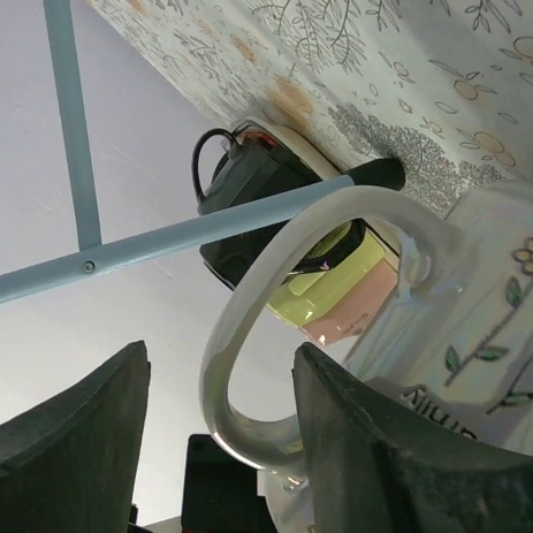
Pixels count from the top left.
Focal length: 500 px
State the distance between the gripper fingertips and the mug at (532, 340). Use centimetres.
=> Approximately 8.0cm
